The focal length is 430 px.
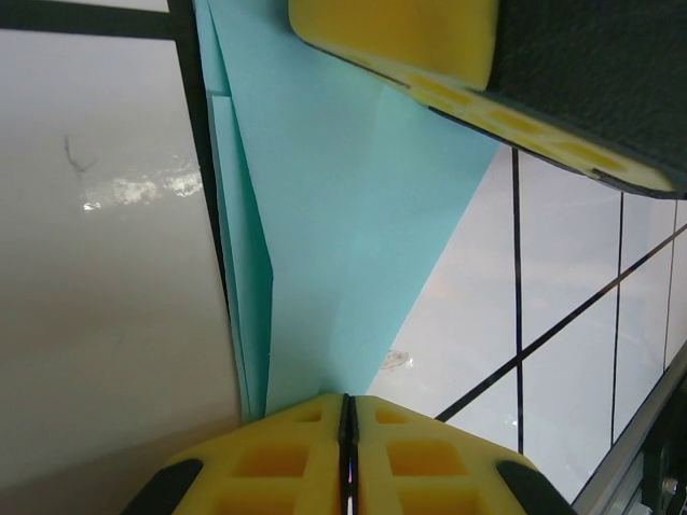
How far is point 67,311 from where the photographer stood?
60mm

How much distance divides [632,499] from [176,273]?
1.117ft

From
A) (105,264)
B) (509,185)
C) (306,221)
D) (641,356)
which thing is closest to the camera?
(105,264)

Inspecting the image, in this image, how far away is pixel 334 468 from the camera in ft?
0.204

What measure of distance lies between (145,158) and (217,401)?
0.043 metres

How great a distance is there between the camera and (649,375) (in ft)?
0.899

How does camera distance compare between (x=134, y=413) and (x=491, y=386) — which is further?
(x=491, y=386)

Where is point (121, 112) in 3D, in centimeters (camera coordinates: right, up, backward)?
(-3.2, 2.1, -6.2)

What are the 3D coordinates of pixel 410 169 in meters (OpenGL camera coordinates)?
(0.016, 0.021, -0.103)

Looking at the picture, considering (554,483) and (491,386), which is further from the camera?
(554,483)

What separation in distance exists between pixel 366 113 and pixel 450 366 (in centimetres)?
7.5

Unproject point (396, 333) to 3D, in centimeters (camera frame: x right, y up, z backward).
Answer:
(1.3, -1.9, -10.7)

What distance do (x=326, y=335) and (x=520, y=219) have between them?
85 mm

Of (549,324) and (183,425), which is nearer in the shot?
(183,425)

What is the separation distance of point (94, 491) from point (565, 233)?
16.6cm

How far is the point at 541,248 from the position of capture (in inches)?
6.03

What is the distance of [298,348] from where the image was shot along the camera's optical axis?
0.087 m

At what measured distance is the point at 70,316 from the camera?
2.37 inches

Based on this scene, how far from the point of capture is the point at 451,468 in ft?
0.222

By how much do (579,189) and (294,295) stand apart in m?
0.138

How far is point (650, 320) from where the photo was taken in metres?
0.261

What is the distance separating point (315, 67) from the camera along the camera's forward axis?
82mm

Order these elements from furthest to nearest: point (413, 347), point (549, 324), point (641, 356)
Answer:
point (641, 356) > point (549, 324) > point (413, 347)
